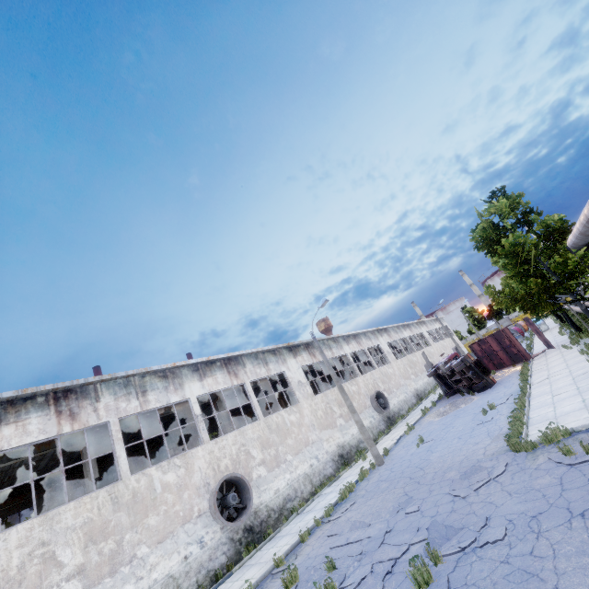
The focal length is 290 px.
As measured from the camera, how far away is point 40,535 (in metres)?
10.3

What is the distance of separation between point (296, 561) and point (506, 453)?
27.5 ft

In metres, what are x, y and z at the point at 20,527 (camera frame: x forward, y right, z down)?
(10.12, -9.41, 8.01)

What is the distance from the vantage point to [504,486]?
8.34m

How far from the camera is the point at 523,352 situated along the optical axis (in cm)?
2483

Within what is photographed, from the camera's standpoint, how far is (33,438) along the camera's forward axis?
11.6 m

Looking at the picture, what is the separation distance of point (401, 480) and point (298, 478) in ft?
25.0

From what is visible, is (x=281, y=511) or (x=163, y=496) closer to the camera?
(x=163, y=496)

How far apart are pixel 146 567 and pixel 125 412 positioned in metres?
6.14

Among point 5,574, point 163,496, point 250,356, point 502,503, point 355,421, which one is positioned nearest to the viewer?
point 502,503

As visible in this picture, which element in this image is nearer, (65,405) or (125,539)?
(125,539)

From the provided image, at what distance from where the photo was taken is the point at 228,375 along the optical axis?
19.4m

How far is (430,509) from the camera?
9.26 metres

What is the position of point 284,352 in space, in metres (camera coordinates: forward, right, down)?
(24.42, -0.80, 4.77)

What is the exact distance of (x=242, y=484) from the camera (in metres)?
15.5

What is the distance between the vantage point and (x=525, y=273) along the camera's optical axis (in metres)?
13.5

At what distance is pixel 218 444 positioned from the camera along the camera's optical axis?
16.3 m

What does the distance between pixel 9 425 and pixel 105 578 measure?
6.72 m

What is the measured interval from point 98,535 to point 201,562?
4.49 meters

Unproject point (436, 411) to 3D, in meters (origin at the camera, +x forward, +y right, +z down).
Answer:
(24.16, 11.66, 9.62)

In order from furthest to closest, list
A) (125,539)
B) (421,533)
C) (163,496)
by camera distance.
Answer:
(163,496), (125,539), (421,533)

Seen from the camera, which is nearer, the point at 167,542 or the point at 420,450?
the point at 167,542

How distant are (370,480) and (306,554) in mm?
5810
